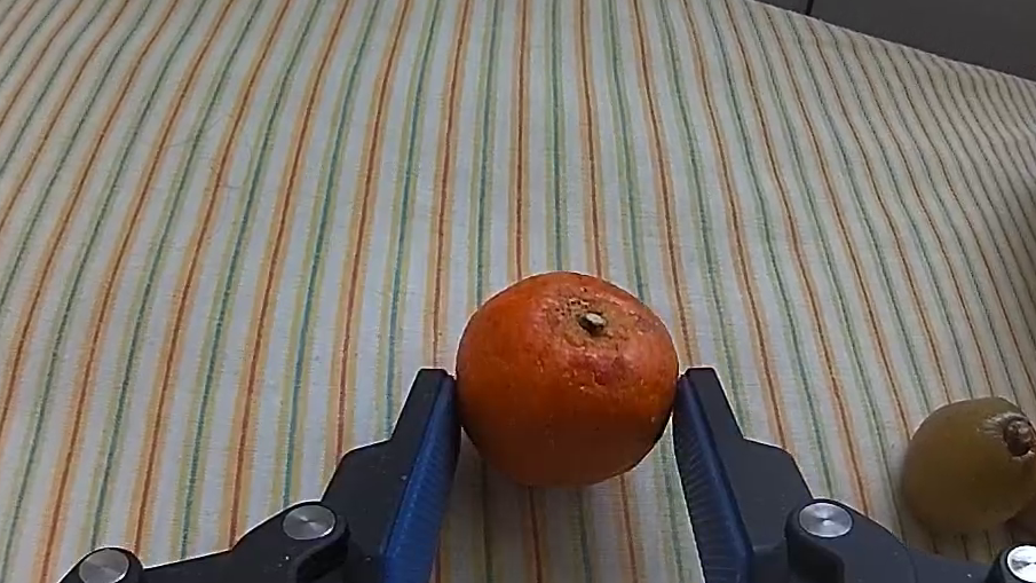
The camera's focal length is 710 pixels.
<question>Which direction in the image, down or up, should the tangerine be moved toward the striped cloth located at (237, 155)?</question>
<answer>Up.</answer>
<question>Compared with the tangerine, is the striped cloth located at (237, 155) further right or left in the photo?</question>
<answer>Left.</answer>
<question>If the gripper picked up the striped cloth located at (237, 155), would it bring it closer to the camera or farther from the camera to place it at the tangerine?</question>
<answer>Closer.</answer>
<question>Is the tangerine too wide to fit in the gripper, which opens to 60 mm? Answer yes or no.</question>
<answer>No.</answer>
